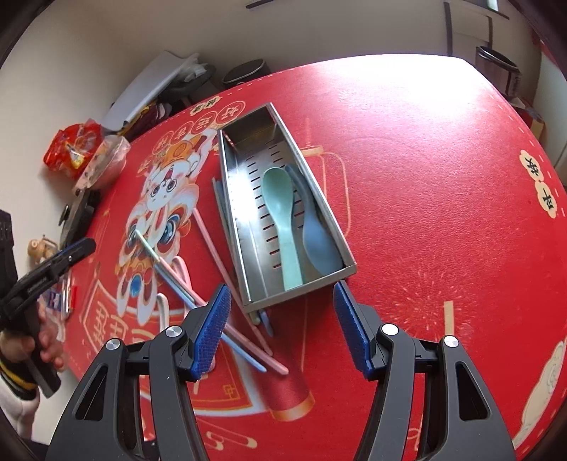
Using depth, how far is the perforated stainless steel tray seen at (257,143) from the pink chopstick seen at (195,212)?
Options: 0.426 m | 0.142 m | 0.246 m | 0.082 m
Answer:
0.142 m
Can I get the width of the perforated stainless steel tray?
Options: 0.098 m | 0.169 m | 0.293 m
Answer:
0.098 m
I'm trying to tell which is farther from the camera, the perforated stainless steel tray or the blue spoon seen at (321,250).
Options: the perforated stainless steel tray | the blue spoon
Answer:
the perforated stainless steel tray
